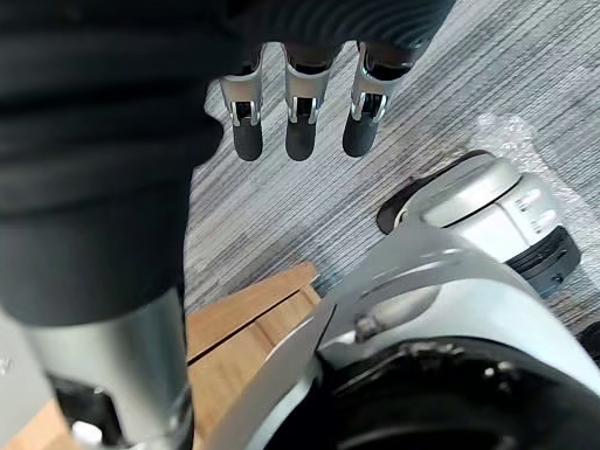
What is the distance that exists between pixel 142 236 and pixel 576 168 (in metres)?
0.664

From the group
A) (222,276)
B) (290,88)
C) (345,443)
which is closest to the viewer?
(345,443)

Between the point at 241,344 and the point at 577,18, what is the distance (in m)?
0.647

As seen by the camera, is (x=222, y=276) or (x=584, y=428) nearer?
(x=584, y=428)

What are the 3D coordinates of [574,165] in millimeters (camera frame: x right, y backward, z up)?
(403, -556, 88)

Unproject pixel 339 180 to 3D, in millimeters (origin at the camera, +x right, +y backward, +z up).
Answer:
(71, -653, 81)

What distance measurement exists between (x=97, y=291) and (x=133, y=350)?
15mm

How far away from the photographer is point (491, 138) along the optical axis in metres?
0.580

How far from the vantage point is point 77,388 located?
0.065 meters

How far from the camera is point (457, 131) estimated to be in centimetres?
59.1

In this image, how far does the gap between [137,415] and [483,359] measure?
9.0 centimetres

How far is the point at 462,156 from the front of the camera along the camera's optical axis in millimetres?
588

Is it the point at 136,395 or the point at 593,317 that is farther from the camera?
the point at 593,317

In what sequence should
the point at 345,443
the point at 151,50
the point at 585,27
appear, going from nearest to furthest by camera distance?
the point at 151,50
the point at 345,443
the point at 585,27

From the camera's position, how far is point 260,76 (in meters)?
0.143

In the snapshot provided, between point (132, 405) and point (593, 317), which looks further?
point (593, 317)

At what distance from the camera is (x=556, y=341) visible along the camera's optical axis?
0.121 metres

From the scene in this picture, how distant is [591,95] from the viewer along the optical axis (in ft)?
1.775

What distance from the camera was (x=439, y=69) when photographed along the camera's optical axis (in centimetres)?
59.0

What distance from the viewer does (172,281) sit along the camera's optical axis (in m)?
0.069

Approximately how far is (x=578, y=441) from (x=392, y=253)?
14.5cm

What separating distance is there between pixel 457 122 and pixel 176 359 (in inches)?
24.27

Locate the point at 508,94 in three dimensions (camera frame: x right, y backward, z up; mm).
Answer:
(316, -569, 200)
